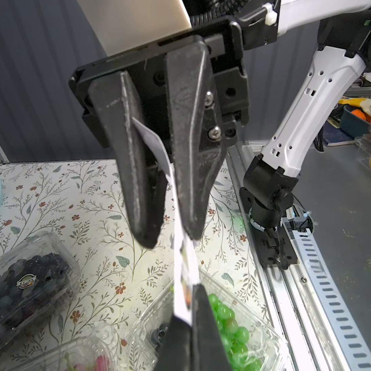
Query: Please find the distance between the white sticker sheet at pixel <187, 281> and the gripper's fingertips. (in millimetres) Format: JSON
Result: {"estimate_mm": 19}
